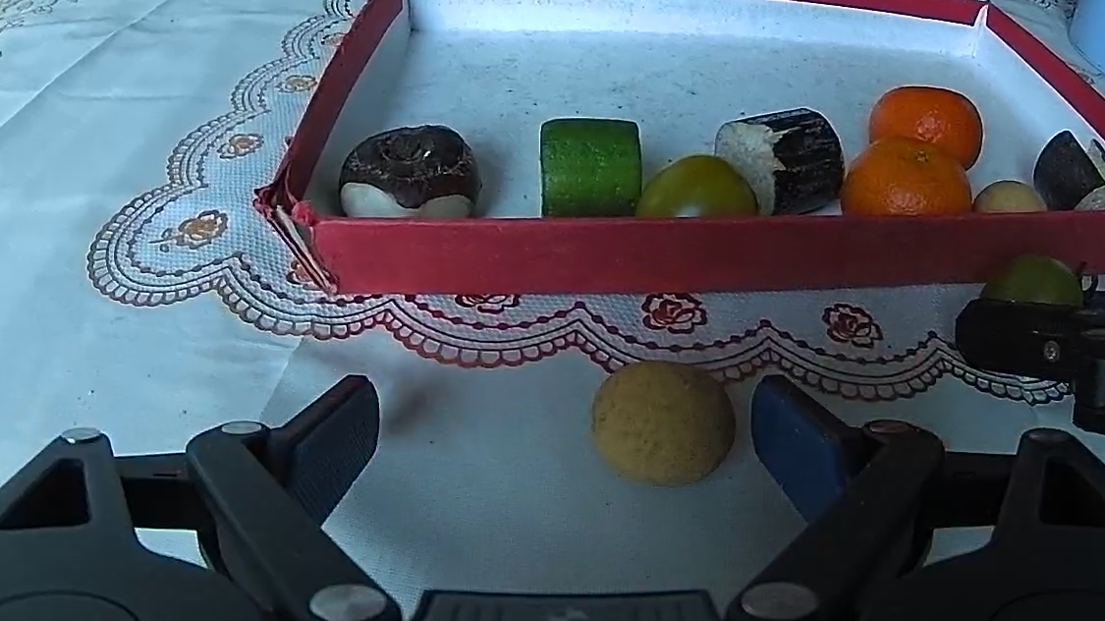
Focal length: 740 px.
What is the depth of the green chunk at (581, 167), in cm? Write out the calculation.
Actual size ≈ 2.9 cm
Edge pixels: (540, 167), (641, 167)
Apparent size = 641 - 540 = 101 px
Distance from the camera = focal length * actual size / apparent size = 740 * 2.9 / 101 = 21.2 cm
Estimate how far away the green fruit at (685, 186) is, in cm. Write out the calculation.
Actual size ≈ 3.0 cm
Edge pixels: (645, 186), (749, 186)
Apparent size = 749 - 645 = 104 px
Distance from the camera = focal length * actual size / apparent size = 740 * 3.0 / 104 = 21.3 cm
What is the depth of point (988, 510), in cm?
8.5
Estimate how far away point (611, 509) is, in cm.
15.1
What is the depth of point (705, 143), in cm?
27.6
